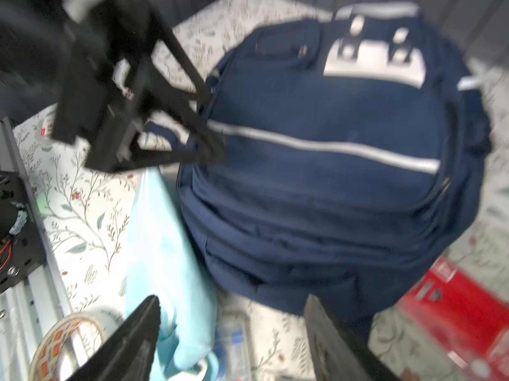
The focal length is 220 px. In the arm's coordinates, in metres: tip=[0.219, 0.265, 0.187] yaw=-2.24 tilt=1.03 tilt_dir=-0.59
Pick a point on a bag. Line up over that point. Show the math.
Bag: pixel (339, 196)
Spot straight below the gripper: (254, 320)
Gap right in the image ≈ 0.087 m
Gap up in the image ≈ 0.084 m
Image right, in the arm's axes = (cos(yaw), sin(yaw)) = (cos(-2.24), sin(-2.24)) = (-0.620, -0.784)
Image up, in the arm's axes = (-sin(yaw), cos(yaw)) = (0.784, -0.620)
Move = gap right × image right + gap up × image up = 0.087 × (-0.620, -0.784) + 0.084 × (0.784, -0.620) = (0.012, -0.120) m
Goal = tip + move = (0.219, 0.265) + (0.012, -0.120) = (0.231, 0.145) m
Distance to move = √(0.012² + (-0.120)²) = 0.121 m
Lined up before the move (within 0.02 m)? 0.121 ≥ 0.02, so no
